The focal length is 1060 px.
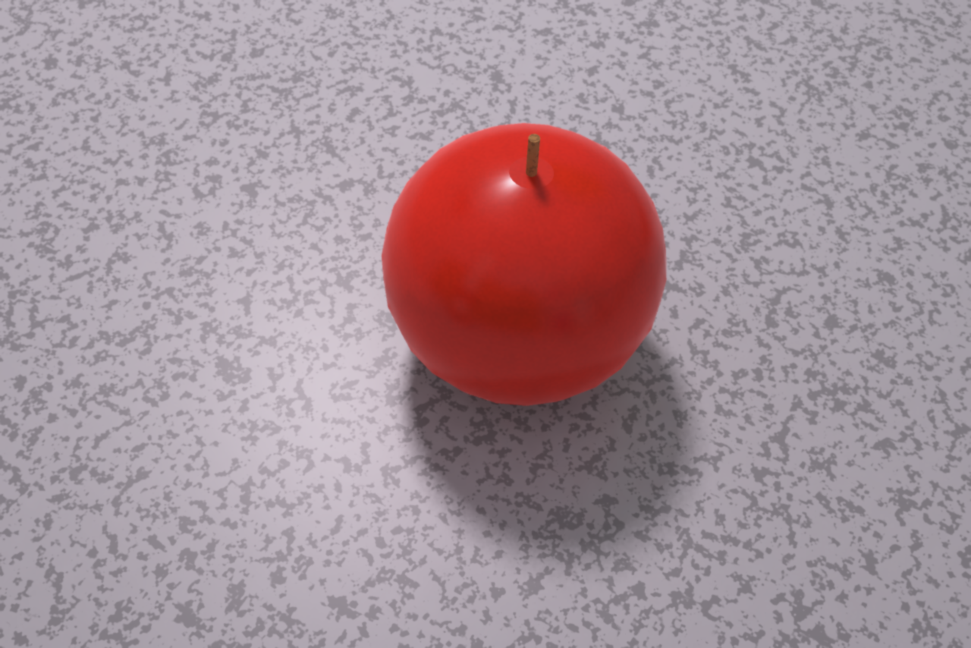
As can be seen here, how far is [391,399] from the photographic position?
268 millimetres

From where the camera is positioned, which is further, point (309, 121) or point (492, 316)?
point (309, 121)

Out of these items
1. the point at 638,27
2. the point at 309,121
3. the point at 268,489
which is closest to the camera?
the point at 268,489

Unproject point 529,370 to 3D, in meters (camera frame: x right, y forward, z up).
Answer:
(0.009, 0.231, -0.010)

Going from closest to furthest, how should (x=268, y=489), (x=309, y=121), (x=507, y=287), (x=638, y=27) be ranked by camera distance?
(x=507, y=287)
(x=268, y=489)
(x=309, y=121)
(x=638, y=27)

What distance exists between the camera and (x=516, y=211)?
22.4 cm

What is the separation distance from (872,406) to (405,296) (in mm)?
124

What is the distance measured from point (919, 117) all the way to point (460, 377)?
0.188 meters

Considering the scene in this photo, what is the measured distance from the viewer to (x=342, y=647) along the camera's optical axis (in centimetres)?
23.0

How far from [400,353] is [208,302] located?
54 millimetres

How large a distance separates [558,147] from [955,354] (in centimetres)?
12.6

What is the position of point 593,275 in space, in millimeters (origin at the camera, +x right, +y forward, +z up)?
(23, 224, 10)

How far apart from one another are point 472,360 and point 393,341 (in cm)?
5.1

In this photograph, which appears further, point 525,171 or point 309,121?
point 309,121

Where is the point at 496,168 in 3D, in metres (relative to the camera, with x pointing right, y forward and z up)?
(0.002, 0.231, 0.034)

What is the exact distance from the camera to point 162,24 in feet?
1.156

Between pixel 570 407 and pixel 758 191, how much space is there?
9.6 centimetres

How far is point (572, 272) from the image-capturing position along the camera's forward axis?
223 mm

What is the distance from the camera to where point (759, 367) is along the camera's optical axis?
0.276 metres

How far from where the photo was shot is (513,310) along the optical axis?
22.3 centimetres

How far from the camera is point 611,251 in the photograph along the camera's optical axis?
0.226 m

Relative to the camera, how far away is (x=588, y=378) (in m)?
0.239
